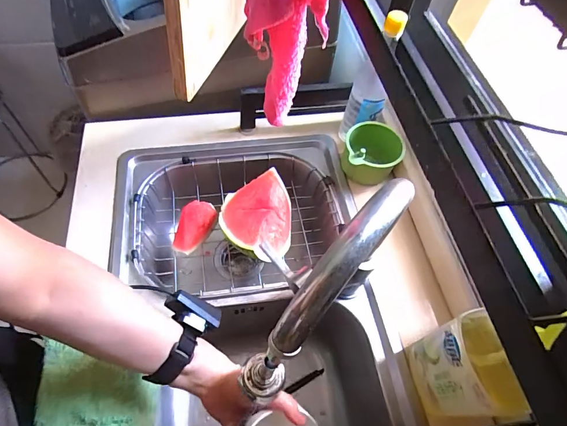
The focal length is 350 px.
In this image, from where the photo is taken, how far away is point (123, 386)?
0.445 metres

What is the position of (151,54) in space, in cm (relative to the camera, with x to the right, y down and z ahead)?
(-24.5, -29.2, 63.8)

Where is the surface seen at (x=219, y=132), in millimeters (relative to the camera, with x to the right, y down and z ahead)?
(-135, -164, 715)

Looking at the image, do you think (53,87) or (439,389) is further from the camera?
(53,87)

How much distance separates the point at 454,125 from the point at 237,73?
463 millimetres

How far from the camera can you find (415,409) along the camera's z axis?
49.3 centimetres

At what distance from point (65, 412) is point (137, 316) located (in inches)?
7.52

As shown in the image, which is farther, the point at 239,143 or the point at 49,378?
the point at 239,143

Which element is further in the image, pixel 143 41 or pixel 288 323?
pixel 143 41

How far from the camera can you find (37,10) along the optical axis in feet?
3.955

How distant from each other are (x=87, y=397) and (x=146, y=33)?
587 mm

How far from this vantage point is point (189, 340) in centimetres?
40.2

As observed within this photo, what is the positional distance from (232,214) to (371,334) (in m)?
0.297

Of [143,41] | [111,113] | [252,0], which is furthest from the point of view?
[111,113]

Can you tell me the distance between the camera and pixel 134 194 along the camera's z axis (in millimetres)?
617

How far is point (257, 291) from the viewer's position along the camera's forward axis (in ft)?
1.787

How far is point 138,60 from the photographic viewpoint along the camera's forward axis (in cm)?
64.1

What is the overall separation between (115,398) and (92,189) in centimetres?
35.8

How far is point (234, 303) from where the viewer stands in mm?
537

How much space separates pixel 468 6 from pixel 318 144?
394mm

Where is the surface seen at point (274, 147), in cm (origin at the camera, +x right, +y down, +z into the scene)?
(-2.1, -13.1, 70.6)

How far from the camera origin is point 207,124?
73.0cm

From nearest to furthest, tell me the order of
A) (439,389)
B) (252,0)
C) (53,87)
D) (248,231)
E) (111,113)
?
(252,0)
(439,389)
(248,231)
(111,113)
(53,87)
